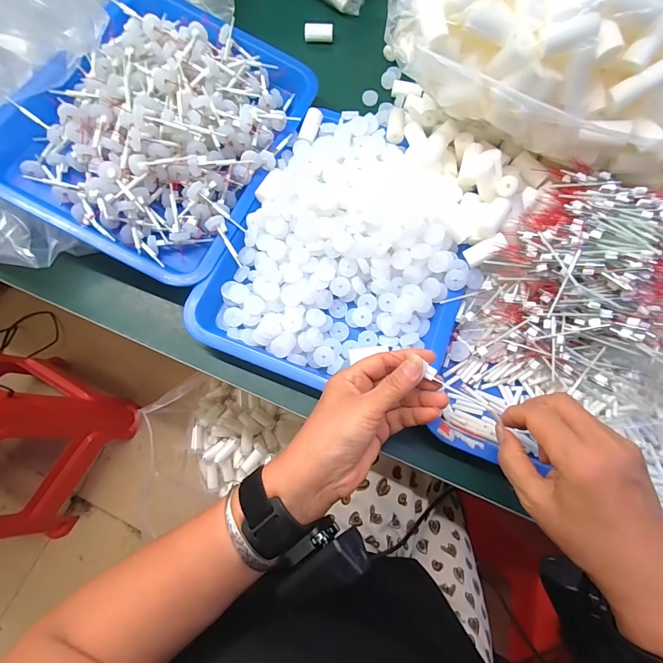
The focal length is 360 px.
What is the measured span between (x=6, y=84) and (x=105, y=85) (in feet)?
0.413

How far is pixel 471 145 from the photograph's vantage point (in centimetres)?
37.7

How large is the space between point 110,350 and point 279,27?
41.41 inches

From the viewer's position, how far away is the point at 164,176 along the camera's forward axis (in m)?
0.375

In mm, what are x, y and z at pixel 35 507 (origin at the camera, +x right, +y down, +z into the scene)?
(-714, 425, 856)

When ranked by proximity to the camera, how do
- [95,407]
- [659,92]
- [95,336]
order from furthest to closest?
[95,336]
[95,407]
[659,92]

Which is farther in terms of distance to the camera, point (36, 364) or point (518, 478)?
point (36, 364)

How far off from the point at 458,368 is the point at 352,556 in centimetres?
20.5

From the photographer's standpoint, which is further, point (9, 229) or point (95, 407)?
point (95, 407)

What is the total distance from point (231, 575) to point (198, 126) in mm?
407

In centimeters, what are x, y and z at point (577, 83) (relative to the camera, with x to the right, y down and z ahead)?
(21.2, -21.3, 30.6)

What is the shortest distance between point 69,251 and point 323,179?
0.305m

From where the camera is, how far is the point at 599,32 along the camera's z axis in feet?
0.917

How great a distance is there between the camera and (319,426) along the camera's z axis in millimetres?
260

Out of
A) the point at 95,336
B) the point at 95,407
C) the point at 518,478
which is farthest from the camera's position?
the point at 95,336

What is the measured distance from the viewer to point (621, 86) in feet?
0.990

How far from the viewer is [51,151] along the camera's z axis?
380 mm

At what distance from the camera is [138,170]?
35.5cm

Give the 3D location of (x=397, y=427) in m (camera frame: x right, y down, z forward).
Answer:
(0.056, 0.082, 0.304)

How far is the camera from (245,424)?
0.652m

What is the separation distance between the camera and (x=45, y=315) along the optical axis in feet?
3.905

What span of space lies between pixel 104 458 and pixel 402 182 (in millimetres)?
1130

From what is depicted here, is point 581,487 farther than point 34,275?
No
